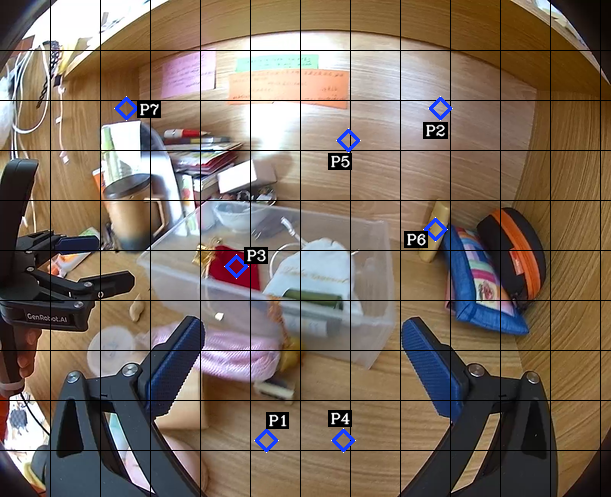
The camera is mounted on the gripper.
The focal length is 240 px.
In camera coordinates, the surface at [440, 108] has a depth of 0.257 meters.
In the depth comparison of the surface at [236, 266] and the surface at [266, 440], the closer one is the surface at [266, 440].
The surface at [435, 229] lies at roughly 0.317 meters from the camera.
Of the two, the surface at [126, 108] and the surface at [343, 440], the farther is the surface at [126, 108].
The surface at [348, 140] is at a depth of 0.336 meters.
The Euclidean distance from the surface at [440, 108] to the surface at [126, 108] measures 0.618 meters.
